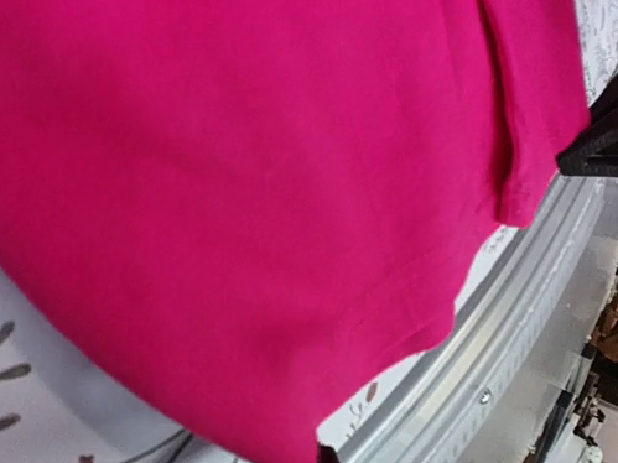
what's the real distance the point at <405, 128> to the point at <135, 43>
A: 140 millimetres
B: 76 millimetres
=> B
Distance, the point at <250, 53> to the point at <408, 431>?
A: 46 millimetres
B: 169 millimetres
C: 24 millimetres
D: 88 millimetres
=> B
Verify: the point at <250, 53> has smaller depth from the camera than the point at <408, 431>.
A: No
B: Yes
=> B
